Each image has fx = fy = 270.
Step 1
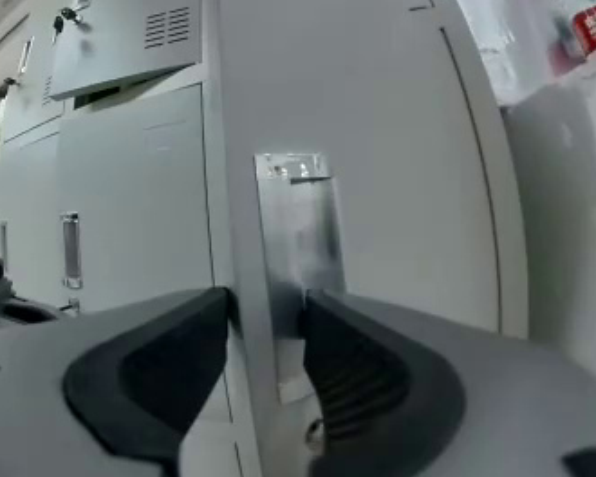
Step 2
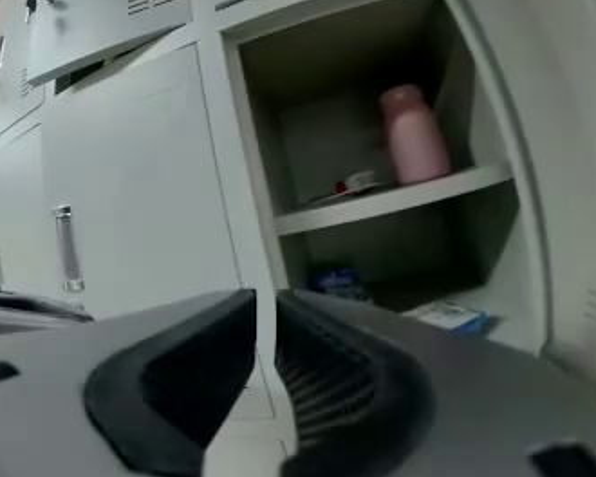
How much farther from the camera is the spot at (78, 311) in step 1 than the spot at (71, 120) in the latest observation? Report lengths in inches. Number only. 2.7
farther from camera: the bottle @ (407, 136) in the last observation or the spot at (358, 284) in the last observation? spot at (358, 284) in the last observation
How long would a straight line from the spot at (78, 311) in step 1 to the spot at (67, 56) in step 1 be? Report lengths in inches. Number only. 15.5
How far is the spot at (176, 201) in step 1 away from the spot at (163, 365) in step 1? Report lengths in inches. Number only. 10.2
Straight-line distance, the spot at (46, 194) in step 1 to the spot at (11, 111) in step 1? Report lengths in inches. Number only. 11.7
